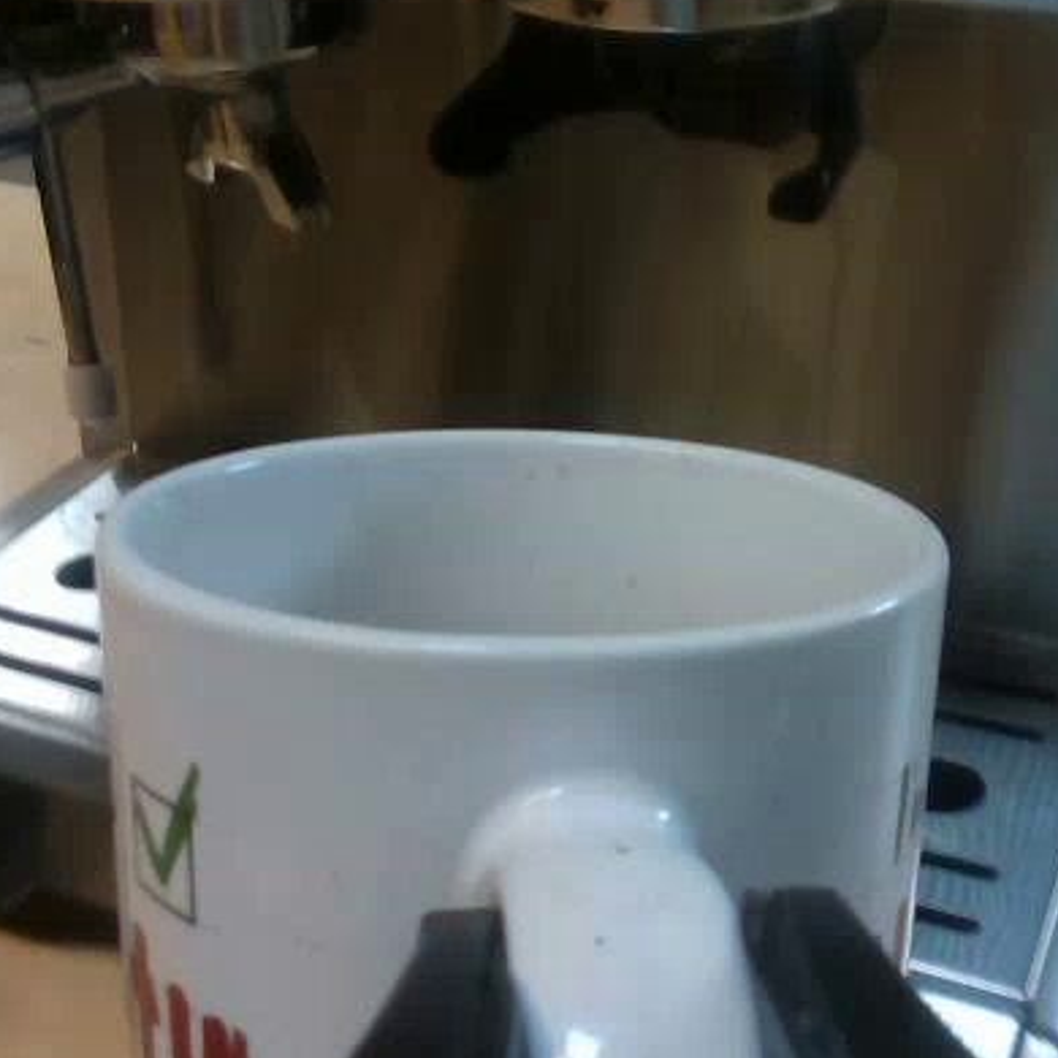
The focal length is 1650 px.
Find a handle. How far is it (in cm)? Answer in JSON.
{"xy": [622, 923], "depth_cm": 10.5}
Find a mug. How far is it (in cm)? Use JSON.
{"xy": [598, 684], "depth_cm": 12.9}
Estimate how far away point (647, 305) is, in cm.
38.6
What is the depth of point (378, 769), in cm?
12.9
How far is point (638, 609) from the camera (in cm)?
19.5
